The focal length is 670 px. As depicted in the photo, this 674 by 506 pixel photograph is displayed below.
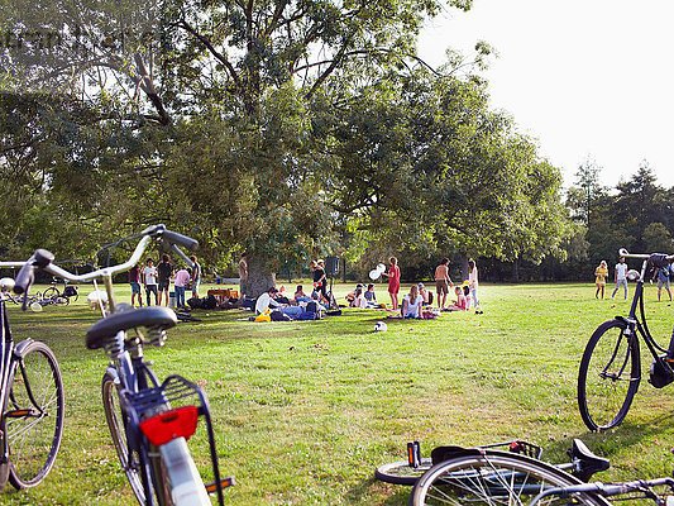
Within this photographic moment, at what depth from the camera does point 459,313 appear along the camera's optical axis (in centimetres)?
1914

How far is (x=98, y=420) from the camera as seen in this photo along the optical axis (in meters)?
5.96

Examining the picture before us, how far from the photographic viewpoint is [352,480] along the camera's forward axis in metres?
4.17

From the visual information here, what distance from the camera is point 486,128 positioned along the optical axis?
2199 cm

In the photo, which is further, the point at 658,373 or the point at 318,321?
the point at 318,321

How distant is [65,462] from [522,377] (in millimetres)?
4961

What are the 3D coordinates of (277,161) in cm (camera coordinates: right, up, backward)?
(-157, 243, -1772)

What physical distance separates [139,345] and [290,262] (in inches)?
623

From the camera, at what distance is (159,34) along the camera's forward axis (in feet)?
62.5

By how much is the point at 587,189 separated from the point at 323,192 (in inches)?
2376

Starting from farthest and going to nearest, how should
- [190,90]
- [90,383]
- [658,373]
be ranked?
[190,90] → [90,383] → [658,373]

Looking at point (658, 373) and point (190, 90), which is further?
point (190, 90)

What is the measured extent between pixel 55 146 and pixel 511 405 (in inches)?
546

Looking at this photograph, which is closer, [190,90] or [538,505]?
[538,505]

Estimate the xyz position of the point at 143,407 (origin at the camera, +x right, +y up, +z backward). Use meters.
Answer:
(-0.66, -0.53, -2.28)

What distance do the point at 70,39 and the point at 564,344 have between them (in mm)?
13999

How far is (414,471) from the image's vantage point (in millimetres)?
4059

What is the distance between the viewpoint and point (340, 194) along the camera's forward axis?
22595 millimetres

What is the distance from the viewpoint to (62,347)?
11.9 m

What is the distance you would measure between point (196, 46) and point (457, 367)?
16200mm

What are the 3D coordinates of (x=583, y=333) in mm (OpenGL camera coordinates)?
(4628, -1507, -12442)

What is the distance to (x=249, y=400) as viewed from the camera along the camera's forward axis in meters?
6.72

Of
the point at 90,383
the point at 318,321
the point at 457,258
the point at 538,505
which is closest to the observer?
the point at 538,505
